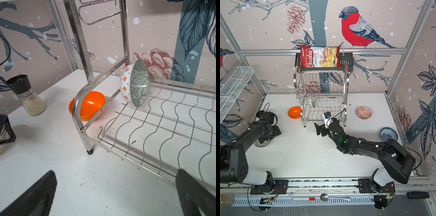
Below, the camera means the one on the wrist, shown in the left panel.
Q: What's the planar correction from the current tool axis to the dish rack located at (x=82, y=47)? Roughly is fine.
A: Adjust 6 cm left and 8 cm up.
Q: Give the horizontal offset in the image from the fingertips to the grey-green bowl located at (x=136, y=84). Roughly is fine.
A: Best guess: 7 cm right.
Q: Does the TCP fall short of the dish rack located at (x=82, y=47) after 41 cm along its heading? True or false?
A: false
